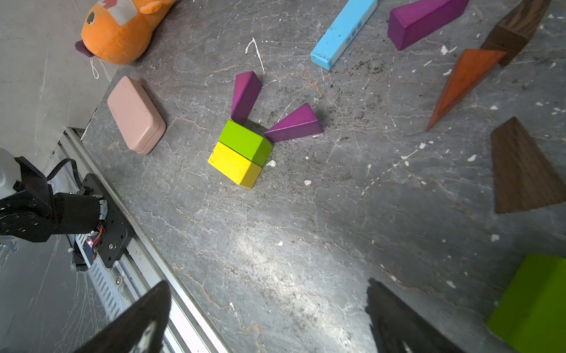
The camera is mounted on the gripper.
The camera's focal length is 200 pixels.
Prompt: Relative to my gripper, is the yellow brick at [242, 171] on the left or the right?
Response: Left.

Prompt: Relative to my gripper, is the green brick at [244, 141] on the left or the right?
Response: Left.

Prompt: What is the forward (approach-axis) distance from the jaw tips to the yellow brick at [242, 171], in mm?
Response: 146 mm.

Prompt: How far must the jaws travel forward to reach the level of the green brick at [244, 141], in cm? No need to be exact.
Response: 17 cm.

